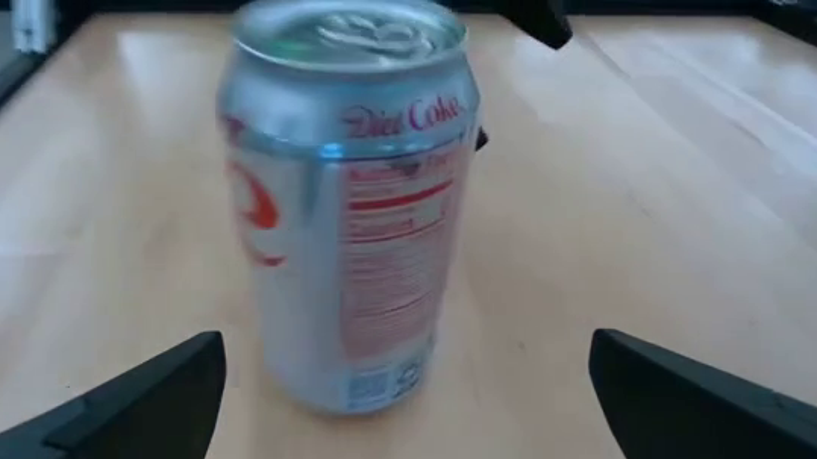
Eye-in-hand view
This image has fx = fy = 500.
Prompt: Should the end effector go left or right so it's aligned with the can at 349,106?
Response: left

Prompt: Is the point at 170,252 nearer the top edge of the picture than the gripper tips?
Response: yes

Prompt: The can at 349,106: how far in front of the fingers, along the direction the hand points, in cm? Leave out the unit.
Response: 1.5

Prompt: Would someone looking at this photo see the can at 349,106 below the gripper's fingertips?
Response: no

